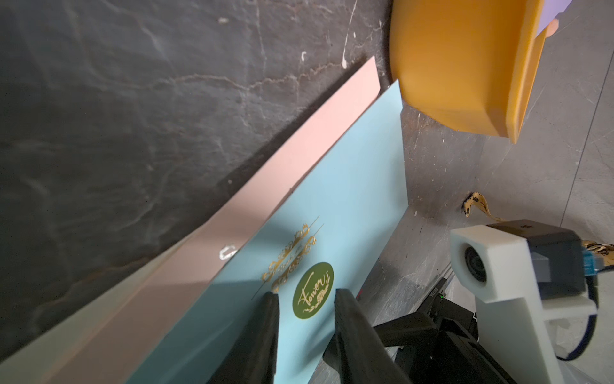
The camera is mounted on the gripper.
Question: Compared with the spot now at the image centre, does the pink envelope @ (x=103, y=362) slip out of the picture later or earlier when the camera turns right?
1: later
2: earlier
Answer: 2

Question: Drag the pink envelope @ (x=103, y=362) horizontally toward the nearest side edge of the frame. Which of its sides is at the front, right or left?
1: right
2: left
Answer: 2

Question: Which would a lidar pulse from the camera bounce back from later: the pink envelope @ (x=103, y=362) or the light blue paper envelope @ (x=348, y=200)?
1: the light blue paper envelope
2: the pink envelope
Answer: 1

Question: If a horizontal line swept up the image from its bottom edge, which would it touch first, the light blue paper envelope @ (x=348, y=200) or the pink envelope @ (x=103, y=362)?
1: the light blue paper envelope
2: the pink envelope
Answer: 2

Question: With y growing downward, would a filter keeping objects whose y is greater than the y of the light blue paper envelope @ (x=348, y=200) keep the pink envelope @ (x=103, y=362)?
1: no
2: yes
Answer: 2

